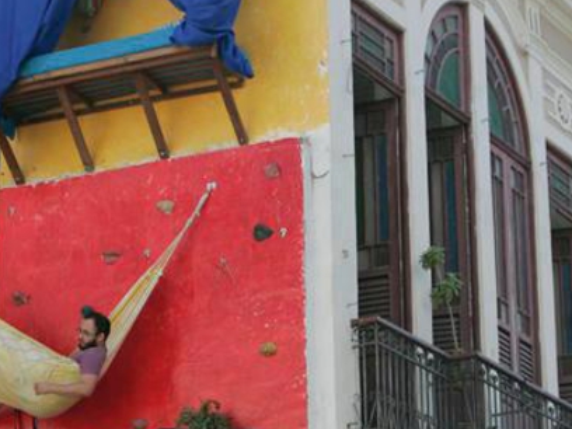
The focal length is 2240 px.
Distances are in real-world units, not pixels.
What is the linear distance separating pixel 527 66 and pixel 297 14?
12.5 ft

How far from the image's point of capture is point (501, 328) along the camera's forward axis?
56.8ft

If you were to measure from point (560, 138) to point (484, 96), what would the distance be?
162cm

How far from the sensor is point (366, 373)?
14708 mm

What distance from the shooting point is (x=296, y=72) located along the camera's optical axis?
49.7 feet

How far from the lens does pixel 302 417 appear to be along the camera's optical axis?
1440 centimetres

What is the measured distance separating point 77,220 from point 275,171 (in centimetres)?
158

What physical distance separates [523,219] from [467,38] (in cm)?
160

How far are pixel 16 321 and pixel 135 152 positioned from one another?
1.45m

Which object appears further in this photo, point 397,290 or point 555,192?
point 555,192

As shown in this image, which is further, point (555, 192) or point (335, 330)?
point (555, 192)

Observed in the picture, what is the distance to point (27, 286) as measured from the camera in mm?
15697

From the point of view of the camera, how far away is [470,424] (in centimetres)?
1531

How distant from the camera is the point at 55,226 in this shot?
619 inches

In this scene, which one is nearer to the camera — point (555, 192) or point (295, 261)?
point (295, 261)

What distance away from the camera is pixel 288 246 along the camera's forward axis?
48.6ft

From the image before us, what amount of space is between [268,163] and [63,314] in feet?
5.96

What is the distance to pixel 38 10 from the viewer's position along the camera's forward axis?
51.1 feet

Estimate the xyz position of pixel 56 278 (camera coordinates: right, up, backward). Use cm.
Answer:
(-160, -44, -1561)

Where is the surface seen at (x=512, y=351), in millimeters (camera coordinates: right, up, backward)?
(1751, -1057, -17384)

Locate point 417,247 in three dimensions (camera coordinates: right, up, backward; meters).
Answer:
(0.93, -0.23, -16.02)
